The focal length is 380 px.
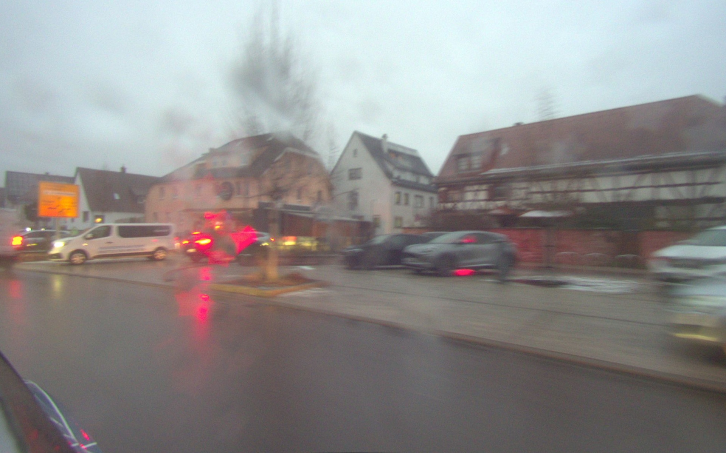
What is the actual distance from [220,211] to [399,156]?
25227mm

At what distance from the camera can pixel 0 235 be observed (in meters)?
14.1

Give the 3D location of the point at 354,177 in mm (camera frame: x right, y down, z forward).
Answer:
(-319, -5649, 45667)

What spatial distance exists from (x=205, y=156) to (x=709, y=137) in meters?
39.3

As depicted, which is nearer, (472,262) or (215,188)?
(472,262)

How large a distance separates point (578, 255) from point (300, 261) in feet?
45.6

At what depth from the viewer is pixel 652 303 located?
7.99m

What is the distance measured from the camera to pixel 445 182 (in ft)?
104

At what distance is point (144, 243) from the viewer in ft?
63.7

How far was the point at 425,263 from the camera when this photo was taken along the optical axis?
12168 mm

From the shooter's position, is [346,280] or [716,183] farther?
[716,183]

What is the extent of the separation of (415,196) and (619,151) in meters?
24.3

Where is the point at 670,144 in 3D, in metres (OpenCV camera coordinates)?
(19.03, -4.75, 22.88)

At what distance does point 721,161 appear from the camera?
20.5 metres

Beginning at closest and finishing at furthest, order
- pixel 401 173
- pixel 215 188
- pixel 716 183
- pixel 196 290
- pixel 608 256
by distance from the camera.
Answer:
pixel 196 290 → pixel 608 256 → pixel 716 183 → pixel 215 188 → pixel 401 173

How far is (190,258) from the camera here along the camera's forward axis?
58.3 ft

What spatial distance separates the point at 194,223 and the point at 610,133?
3587 centimetres

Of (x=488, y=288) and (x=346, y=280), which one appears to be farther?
(x=346, y=280)

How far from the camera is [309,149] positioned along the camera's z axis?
10.0 metres

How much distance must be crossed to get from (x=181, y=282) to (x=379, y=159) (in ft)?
117

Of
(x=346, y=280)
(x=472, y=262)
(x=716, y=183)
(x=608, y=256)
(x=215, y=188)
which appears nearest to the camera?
(x=346, y=280)

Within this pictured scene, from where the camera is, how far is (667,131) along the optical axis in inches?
936

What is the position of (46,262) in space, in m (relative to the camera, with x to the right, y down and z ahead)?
(-14.37, 1.68, 17.41)
